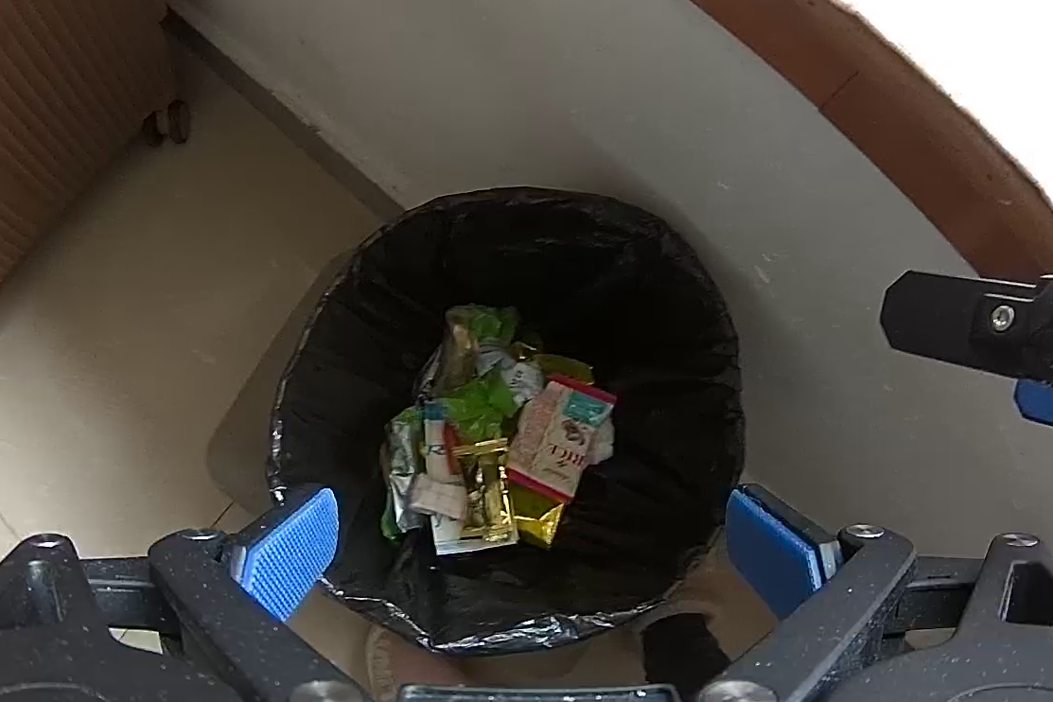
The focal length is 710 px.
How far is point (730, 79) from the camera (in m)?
0.31
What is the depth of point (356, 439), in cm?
48.4
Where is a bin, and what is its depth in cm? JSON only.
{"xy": [507, 579], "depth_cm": 49.1}
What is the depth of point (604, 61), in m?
0.36
